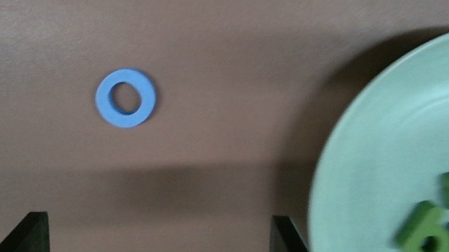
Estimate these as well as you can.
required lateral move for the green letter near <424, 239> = right
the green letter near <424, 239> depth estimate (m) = 0.22
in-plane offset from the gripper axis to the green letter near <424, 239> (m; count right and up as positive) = [0.15, -0.03]
